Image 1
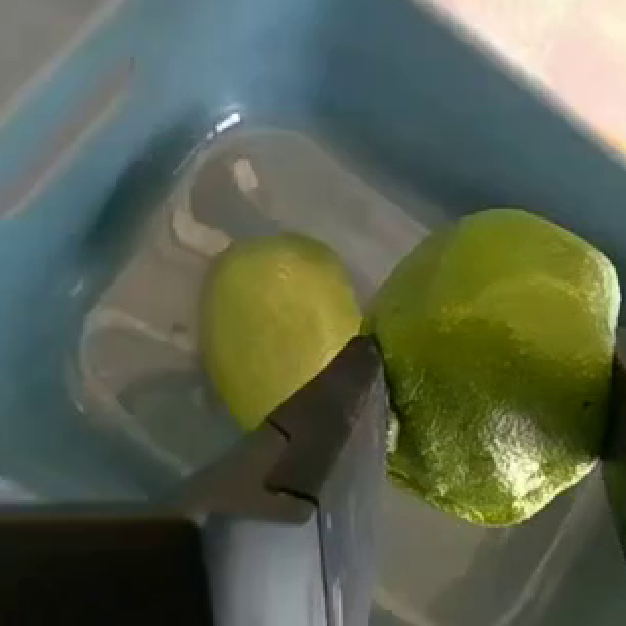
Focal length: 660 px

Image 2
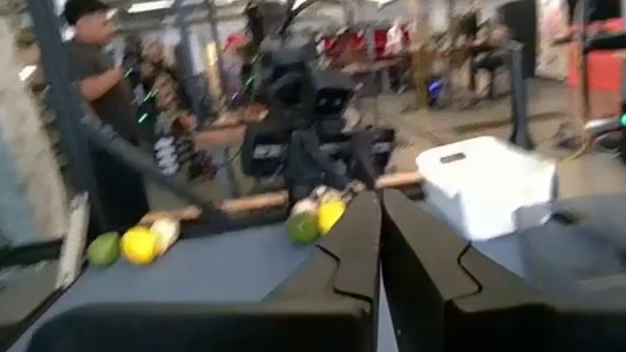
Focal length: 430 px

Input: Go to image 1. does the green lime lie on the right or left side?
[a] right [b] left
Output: [a]
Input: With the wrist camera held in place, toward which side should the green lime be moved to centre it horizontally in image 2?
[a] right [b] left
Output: [a]
